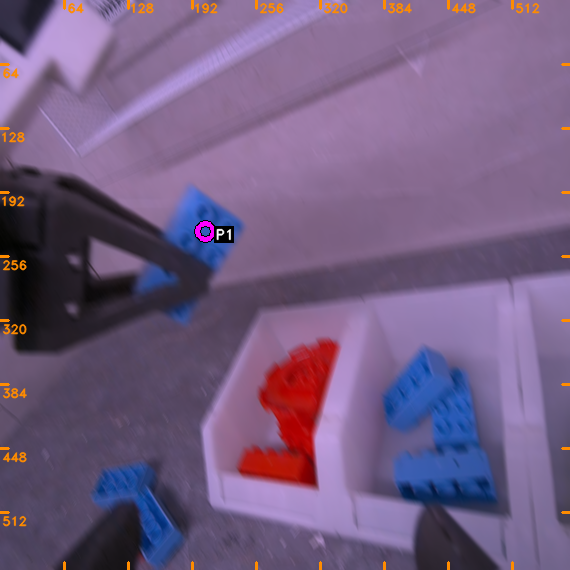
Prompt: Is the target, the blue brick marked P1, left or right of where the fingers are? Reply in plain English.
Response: With respect to the fingers, the blue brick marked P1 is located on the left.

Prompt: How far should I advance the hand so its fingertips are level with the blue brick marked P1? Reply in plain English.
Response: In the gripper's forward direction, the gap from the tips to the blue brick marked P1 measures 13.6 cm.

